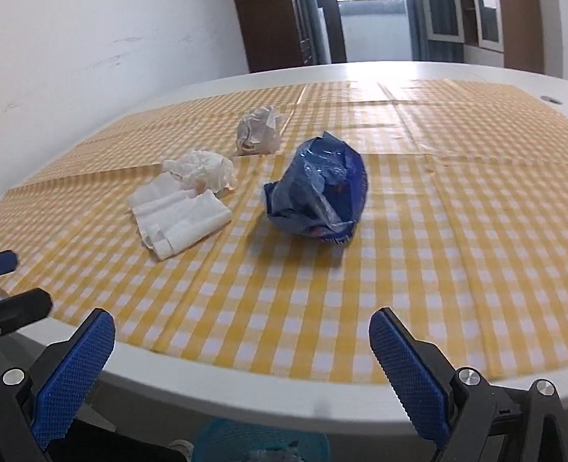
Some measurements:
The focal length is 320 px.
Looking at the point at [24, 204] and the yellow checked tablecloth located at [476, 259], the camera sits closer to the yellow checked tablecloth located at [476, 259].
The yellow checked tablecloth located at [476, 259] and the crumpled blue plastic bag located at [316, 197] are 12.7 cm apart.
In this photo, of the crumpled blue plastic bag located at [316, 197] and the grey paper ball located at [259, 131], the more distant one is the grey paper ball.
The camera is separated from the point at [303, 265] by 22.5 cm.
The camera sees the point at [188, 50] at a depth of 143.2 cm.
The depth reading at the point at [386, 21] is 283.3 cm.
